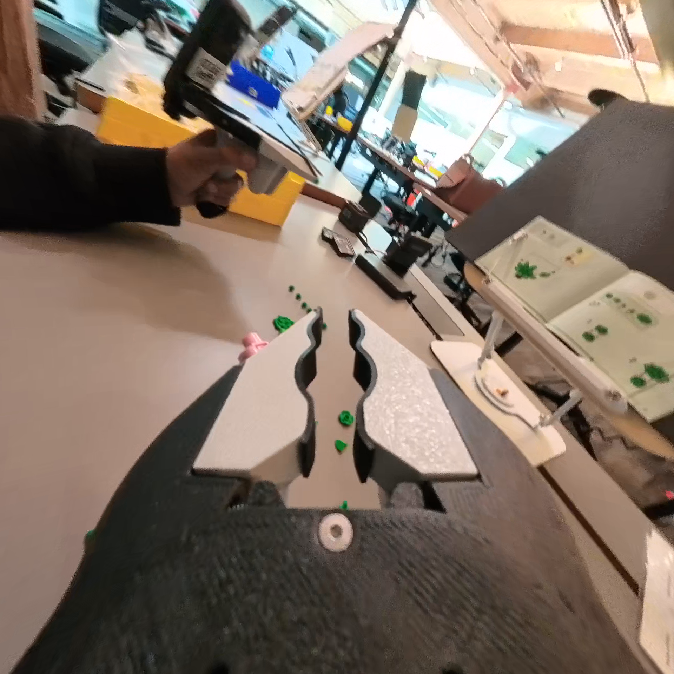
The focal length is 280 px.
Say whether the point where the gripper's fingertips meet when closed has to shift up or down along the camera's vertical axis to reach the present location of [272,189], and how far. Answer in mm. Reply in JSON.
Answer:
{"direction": "up", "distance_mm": 164}

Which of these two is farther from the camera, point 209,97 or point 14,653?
point 209,97

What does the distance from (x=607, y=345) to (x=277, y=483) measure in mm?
381

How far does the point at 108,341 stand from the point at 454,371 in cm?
44.1

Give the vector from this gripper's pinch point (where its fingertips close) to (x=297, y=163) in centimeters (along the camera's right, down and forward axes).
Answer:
(-4.2, -17.1, 15.0)

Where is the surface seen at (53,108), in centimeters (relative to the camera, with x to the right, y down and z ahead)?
(-172.6, -139.3, 172.2)

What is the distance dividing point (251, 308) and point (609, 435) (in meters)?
3.154

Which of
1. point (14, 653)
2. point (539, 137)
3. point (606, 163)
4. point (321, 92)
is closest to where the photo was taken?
point (14, 653)

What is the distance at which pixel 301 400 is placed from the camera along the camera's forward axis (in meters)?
0.082

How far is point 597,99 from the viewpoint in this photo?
261.0cm

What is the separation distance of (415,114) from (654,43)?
223.0 centimetres

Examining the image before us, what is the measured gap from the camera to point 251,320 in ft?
1.089

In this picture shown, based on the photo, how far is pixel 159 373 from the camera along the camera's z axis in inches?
9.30

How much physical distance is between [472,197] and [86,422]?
100.32 inches

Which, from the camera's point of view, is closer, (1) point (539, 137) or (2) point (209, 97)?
(2) point (209, 97)

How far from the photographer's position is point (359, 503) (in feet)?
0.768

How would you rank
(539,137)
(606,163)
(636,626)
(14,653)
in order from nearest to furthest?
(14,653), (636,626), (606,163), (539,137)

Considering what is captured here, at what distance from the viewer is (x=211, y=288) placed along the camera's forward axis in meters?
0.341

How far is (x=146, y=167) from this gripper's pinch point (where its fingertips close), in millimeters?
300

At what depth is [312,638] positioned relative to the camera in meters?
0.039

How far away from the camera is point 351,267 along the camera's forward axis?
0.579m

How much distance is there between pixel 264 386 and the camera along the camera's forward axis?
86mm

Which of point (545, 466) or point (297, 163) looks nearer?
point (297, 163)

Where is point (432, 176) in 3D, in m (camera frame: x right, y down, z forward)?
(1.590, -2.669, 4.699)

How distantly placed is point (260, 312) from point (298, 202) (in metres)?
0.479

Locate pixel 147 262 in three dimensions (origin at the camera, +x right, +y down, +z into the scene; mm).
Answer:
(-215, -85, 322)

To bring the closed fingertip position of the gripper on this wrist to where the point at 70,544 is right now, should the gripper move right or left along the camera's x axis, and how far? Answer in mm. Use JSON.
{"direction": "left", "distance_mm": 140}
